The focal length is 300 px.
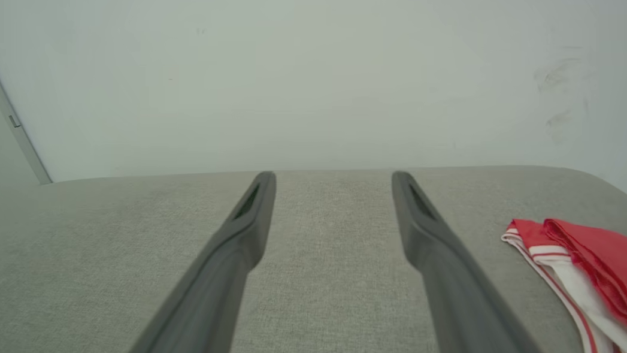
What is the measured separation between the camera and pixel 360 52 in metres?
0.59

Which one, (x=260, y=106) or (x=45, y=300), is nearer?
(x=45, y=300)

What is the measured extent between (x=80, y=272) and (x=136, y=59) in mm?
569

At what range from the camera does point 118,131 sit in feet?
2.70

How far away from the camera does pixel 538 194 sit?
373 millimetres

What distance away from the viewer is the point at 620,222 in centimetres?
30.6

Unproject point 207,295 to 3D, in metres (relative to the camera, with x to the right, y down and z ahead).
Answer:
(-0.023, 0.026, 0.067)

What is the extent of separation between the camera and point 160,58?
69.4 cm

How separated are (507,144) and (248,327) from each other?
2.084 ft

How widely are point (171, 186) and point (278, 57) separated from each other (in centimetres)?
34.4

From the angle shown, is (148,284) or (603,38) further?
(603,38)

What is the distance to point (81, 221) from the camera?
17.25 inches

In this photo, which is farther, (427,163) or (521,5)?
(427,163)

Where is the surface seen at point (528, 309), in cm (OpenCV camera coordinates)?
(17.5, 10.9, 22.8)

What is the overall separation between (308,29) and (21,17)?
755mm

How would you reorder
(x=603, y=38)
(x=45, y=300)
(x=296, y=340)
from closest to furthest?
(x=296, y=340) < (x=45, y=300) < (x=603, y=38)

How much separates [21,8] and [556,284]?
1.18 meters

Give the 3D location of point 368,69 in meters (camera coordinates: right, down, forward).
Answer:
(0.116, -0.229, 0.604)

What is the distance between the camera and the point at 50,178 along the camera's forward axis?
3.228ft

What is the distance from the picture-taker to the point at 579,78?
52.4cm

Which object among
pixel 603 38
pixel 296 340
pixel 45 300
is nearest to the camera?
pixel 296 340

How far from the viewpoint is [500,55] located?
1.767 feet

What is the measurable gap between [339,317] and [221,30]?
62.6cm
